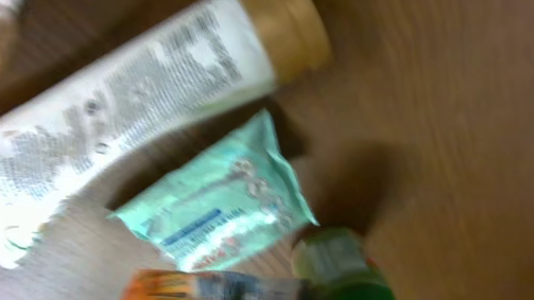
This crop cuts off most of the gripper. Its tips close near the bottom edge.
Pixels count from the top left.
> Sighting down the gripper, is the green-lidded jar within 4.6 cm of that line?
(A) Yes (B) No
B
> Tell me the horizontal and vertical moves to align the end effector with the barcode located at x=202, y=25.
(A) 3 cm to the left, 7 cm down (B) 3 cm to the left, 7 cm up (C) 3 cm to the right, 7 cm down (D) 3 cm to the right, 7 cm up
B
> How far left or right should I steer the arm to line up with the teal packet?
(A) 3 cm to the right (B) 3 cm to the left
B
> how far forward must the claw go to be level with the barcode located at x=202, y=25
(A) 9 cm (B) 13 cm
A
